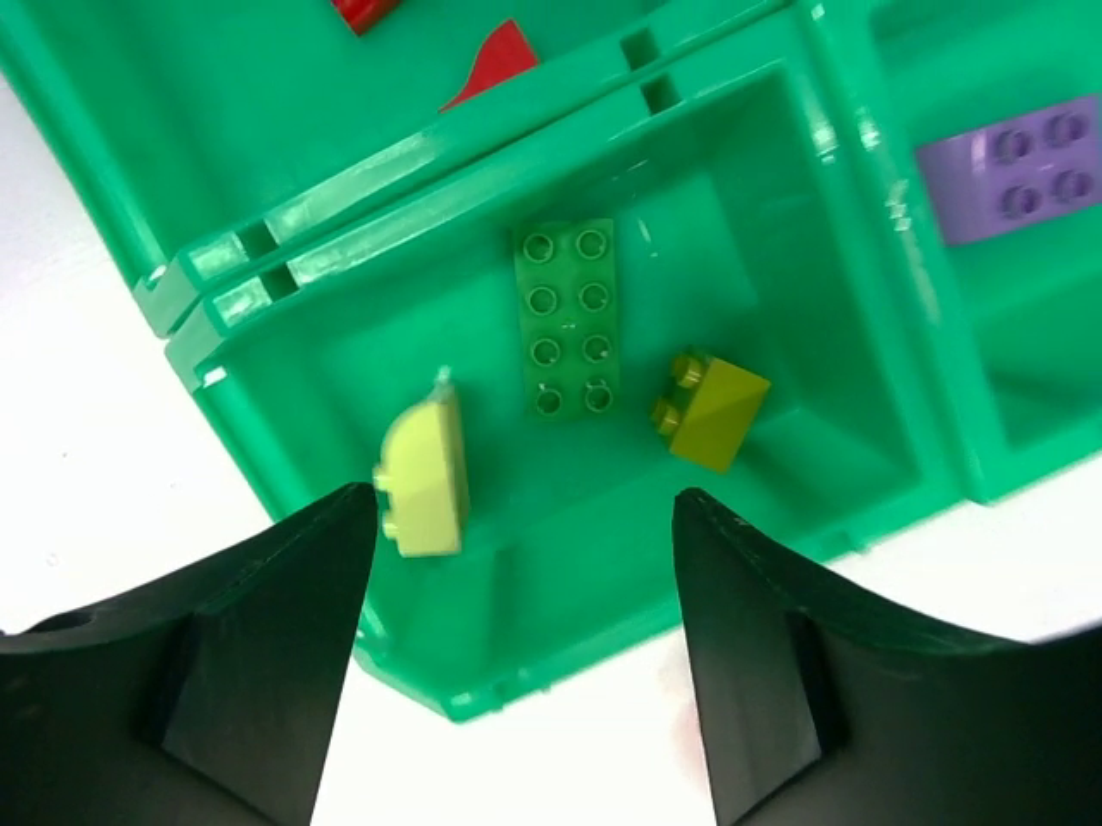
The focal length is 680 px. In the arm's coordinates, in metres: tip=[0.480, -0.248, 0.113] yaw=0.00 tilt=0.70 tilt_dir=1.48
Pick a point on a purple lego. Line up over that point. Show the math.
Purple lego: pixel (1016, 172)
Where the gripper would land: (511, 428)
Error right in the image ≈ 0.146 m
Error up in the image ≈ 0.081 m
Image right, in the arm's axes = (cos(yaw), sin(yaw)) = (cos(0.00), sin(0.00)) = (1.000, 0.000)
Image up, in the arm's axes = (-sin(yaw), cos(yaw)) = (0.000, 1.000)
Move = error right × image right + error up × image up = 0.146 × (1.000, 0.000) + 0.081 × (0.000, 1.000) = (0.146, 0.081) m
Target = tip + move = (0.480, -0.248) + (0.146, 0.081) = (0.626, -0.167) m
Distance to move = √(0.146² + 0.081²) = 0.167 m
Already lined up (within 0.02 m)? 0.167 ≥ 0.02, so no
